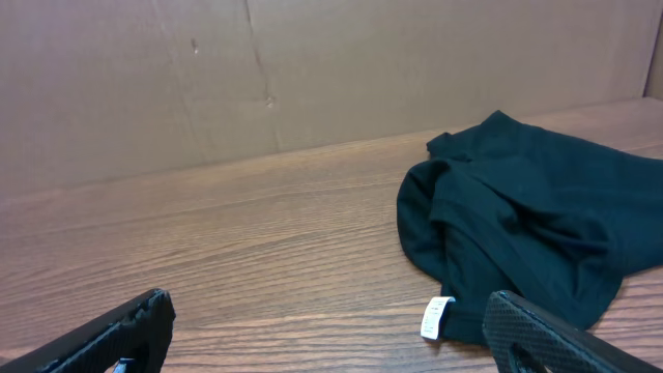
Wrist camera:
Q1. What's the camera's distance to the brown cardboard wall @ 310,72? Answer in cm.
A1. The depth is 57.3 cm.

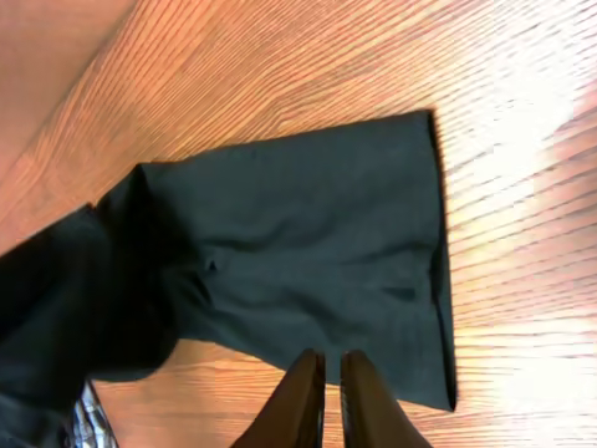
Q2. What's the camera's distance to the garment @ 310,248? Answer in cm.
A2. The depth is 34.6 cm.

